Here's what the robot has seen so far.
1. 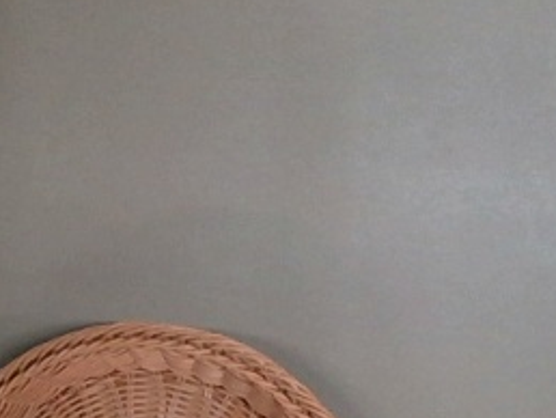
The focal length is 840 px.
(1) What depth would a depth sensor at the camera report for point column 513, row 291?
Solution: ~23 inches
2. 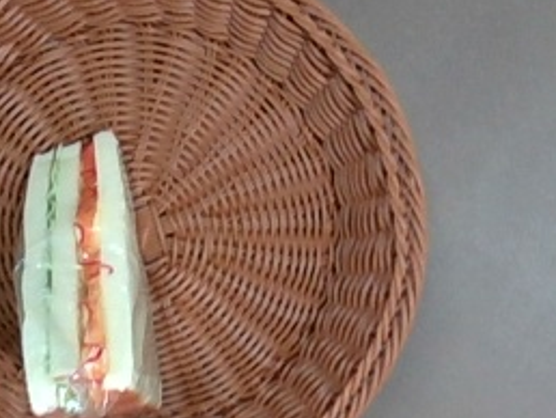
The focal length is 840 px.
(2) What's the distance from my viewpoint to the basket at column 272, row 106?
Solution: ~18 inches
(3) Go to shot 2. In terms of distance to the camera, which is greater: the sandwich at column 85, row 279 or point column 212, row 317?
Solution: Point column 212, row 317
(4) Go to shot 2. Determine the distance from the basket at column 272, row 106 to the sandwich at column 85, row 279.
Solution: ~6 inches
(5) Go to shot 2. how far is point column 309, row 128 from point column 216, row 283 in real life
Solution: ~4 inches
